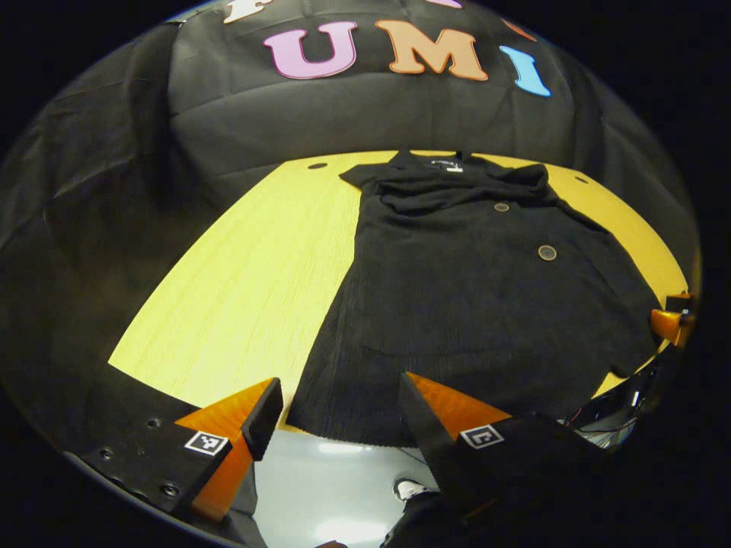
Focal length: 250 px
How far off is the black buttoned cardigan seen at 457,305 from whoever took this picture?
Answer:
18.3cm.
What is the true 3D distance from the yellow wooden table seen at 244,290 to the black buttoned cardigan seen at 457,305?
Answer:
20.0cm.
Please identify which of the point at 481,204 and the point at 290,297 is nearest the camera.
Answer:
The point at 290,297.
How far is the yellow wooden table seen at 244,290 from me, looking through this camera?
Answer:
22.0cm.
